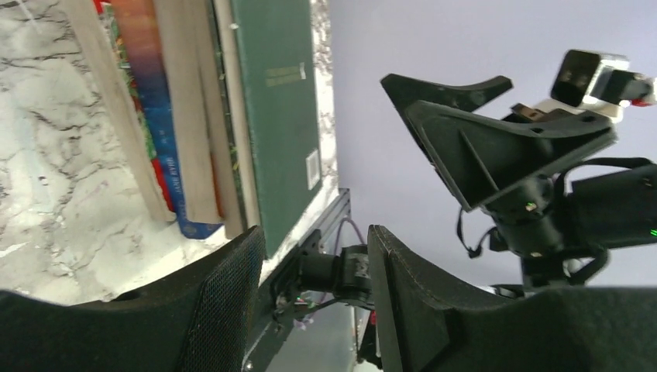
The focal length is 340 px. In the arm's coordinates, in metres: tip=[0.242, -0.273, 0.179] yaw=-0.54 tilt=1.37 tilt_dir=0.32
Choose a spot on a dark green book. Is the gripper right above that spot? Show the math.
Dark green book: at (267, 27)
Spot straight below the gripper: (50, 218)
Offset right in the picture ~ 0.055 m
Offset up in the picture ~ 0.120 m
Picture right, in the arm's axes = (cos(yaw), sin(yaw)) = (cos(-0.54), sin(-0.54)) = (0.858, -0.514)
Picture up, in the arm's axes = (-sin(yaw), cos(yaw)) = (0.514, 0.858)
Move = offset right * picture right + offset up * picture up = 0.055 * (0.858, -0.514) + 0.120 * (0.514, 0.858) = (0.109, 0.075) m
New position = tip + move = (0.242, -0.273) + (0.109, 0.075) = (0.351, -0.198) m
Length of the move = sqrt(0.109**2 + 0.075**2) = 0.132 m
Lined up (within 0.02 m)? 0.132 >= 0.02, so no
